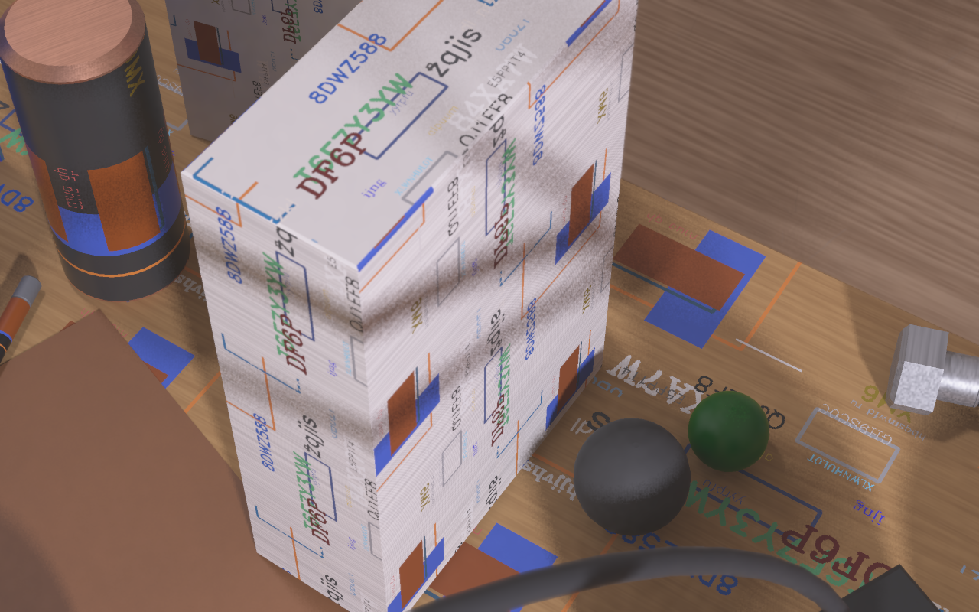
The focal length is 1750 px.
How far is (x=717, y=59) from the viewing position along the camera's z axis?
182.2 cm

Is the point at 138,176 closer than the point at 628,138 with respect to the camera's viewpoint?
Yes

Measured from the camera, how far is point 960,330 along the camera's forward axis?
1.611 metres

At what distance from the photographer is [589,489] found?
62.8cm

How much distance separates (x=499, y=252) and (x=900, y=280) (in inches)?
46.09

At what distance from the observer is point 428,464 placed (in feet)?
1.888

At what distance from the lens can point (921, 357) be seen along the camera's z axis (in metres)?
0.663

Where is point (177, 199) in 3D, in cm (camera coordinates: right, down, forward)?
(-12.4, -4.2, 69.6)

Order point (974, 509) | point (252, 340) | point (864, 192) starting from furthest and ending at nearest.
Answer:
1. point (864, 192)
2. point (974, 509)
3. point (252, 340)

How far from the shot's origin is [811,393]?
0.691 meters

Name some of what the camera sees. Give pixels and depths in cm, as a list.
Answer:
- can (97,142): 63.7 cm

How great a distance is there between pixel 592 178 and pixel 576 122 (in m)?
0.041

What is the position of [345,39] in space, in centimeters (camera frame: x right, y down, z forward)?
(-4.2, -7.7, 50.9)

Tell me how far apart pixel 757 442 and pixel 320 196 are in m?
0.243

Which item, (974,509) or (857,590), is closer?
(857,590)

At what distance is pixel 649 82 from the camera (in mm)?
1801

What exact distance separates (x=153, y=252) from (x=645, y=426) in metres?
0.210

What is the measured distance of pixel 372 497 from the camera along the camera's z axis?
551 mm
